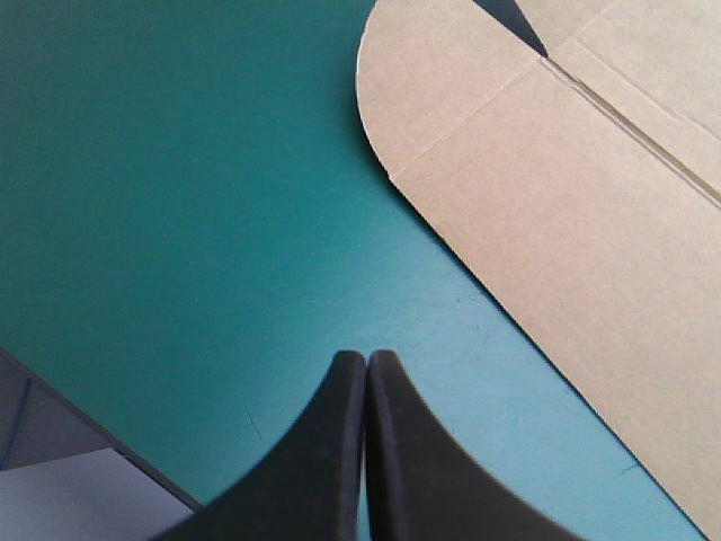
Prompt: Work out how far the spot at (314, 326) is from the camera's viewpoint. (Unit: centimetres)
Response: 24.6 cm

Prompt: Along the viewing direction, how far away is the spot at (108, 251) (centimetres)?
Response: 26.4 cm

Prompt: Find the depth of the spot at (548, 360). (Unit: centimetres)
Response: 23.8 cm

